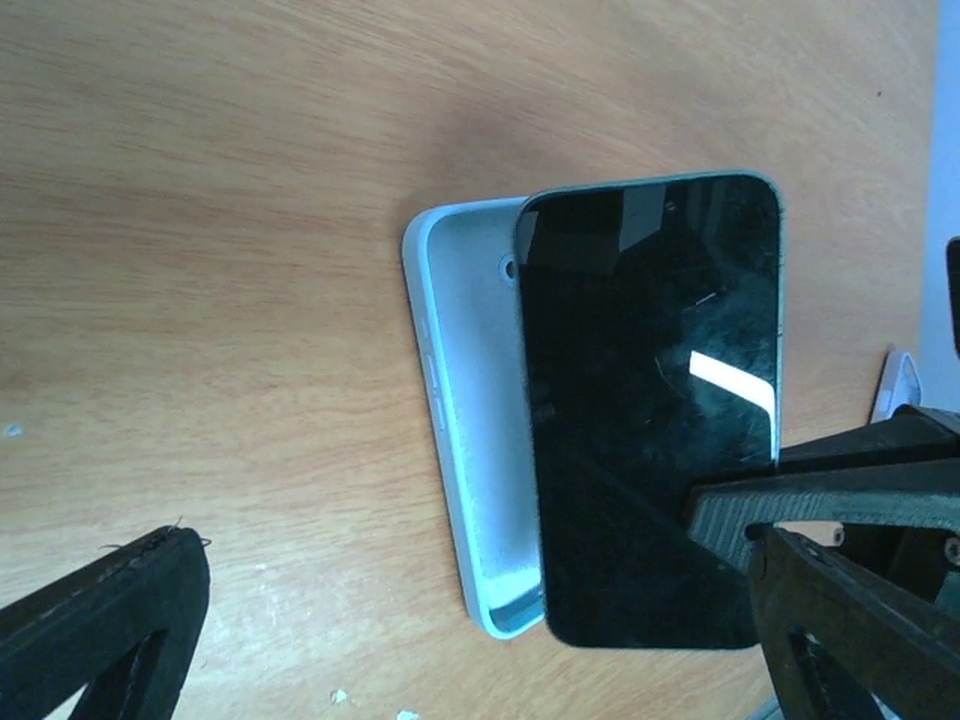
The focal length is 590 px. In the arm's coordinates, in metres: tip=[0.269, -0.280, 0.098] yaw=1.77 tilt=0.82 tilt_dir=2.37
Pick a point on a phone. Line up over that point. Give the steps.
Phone: pixel (651, 278)
Going straight down, the gripper lands at: (269, 468)
Offset right in the picture: about 0.077 m
Offset up in the picture: about 0.053 m
Picture right, in the arm's axes = (cos(yaw), sin(yaw)) = (cos(1.77), sin(1.77)) = (-0.198, 0.980)
Picture up, in the arm's axes = (-sin(yaw), cos(yaw)) = (-0.980, -0.198)
Move = offset right * picture right + offset up * picture up = 0.077 * (-0.198, 0.980) + 0.053 * (-0.980, -0.198) = (-0.067, 0.065) m
New position = tip + move = (0.269, -0.280) + (-0.067, 0.065) = (0.202, -0.215) m
Length of the move = sqrt((-0.067)^2 + 0.065^2) = 0.093 m
Lined up already (within 0.02 m)? 0.093 >= 0.02, so no
